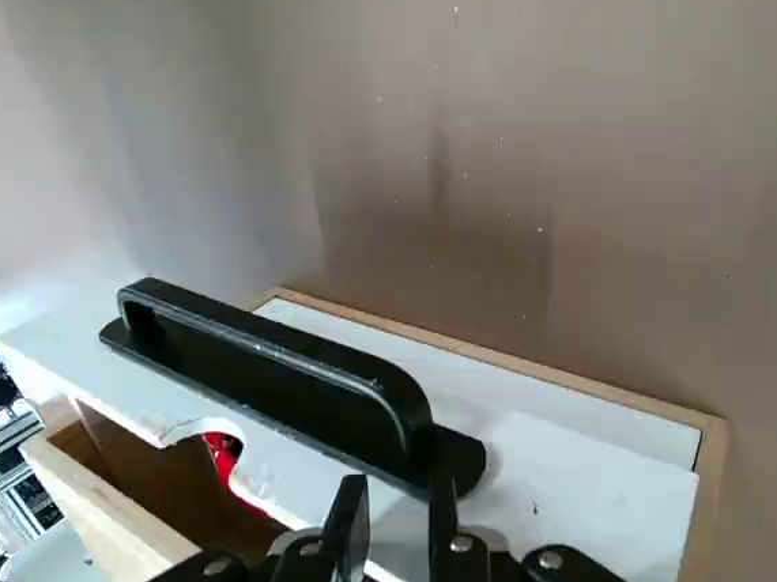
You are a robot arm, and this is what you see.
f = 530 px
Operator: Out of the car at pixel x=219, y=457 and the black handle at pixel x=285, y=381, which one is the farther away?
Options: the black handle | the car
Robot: the car
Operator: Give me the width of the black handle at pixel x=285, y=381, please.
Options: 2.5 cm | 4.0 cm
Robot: 4.0 cm
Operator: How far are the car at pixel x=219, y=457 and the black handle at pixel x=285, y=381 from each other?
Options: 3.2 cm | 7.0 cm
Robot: 7.0 cm
